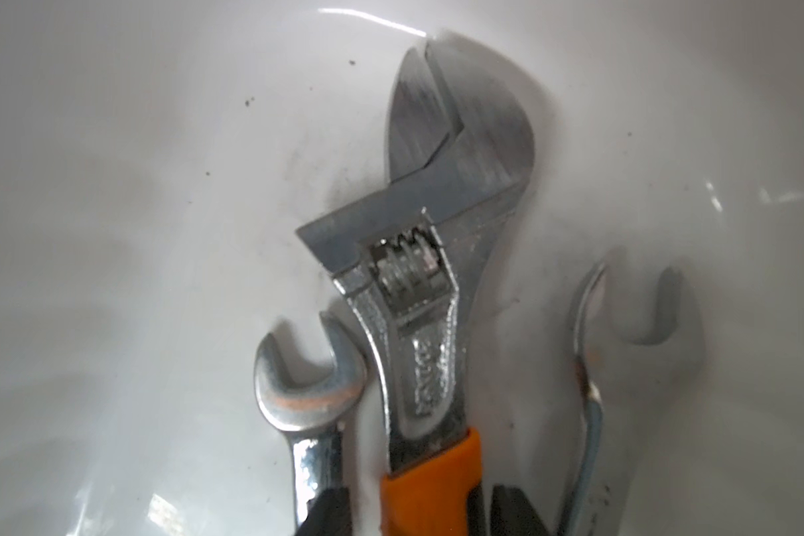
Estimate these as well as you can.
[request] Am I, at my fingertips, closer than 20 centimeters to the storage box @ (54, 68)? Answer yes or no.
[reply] Yes
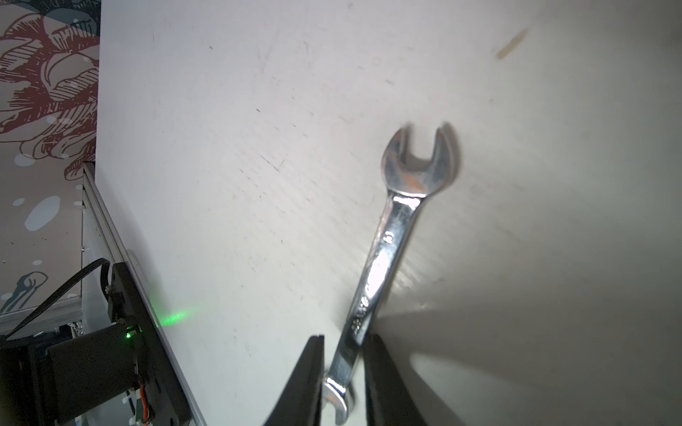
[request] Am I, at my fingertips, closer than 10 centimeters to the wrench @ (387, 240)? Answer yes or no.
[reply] Yes
